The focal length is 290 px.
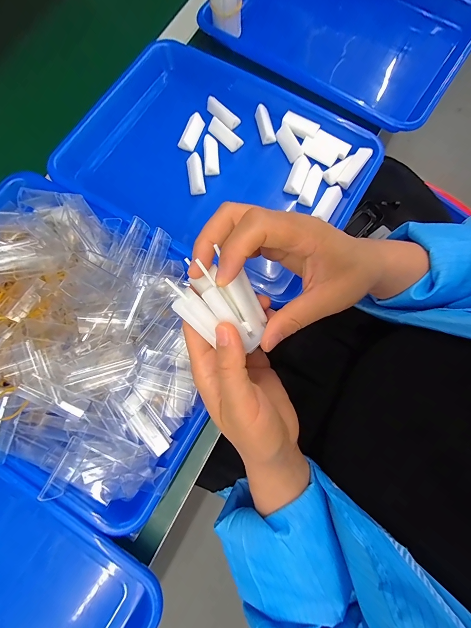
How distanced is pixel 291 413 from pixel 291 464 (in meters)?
0.04

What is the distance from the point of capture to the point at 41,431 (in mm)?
263

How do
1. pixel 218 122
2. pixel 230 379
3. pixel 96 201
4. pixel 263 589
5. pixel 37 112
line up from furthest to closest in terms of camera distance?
pixel 37 112 > pixel 218 122 > pixel 96 201 > pixel 263 589 > pixel 230 379

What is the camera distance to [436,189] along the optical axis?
0.65 metres

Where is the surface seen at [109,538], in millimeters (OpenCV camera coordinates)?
(-109, 194, 252)

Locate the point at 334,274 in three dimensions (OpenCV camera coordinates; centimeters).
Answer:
(6.5, -2.6, 19.0)

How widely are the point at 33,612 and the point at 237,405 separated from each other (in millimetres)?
306

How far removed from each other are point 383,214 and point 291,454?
59.7cm

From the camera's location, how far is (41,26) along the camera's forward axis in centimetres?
155.8

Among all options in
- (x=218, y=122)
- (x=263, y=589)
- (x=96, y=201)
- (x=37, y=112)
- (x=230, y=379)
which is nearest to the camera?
(x=230, y=379)

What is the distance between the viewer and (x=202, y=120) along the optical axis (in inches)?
14.41

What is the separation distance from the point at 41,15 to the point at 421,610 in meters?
2.47

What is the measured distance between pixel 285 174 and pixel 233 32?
0.23 m

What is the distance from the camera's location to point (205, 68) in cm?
38.0

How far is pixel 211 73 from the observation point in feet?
1.24

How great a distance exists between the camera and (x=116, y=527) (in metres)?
0.25

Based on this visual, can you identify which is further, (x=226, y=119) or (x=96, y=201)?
(x=226, y=119)

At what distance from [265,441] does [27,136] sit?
2487 mm

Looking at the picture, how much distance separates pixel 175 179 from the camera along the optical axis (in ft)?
1.18

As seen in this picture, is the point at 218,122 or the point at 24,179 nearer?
the point at 24,179

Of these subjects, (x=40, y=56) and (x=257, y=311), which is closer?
(x=257, y=311)

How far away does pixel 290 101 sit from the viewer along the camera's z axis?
0.36 m

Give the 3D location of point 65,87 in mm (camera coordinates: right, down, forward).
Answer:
(-1044, -1394, 1796)
